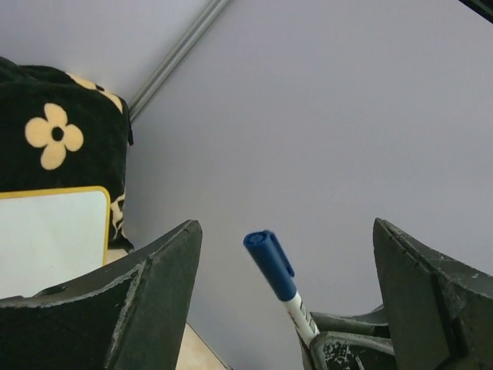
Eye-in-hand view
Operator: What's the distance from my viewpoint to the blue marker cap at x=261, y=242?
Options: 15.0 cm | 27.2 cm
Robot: 15.0 cm
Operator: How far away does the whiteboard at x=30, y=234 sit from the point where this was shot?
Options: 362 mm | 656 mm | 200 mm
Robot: 362 mm
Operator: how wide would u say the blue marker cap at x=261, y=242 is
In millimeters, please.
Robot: 13 mm.
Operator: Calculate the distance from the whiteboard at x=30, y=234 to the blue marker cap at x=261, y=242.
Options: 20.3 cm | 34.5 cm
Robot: 34.5 cm
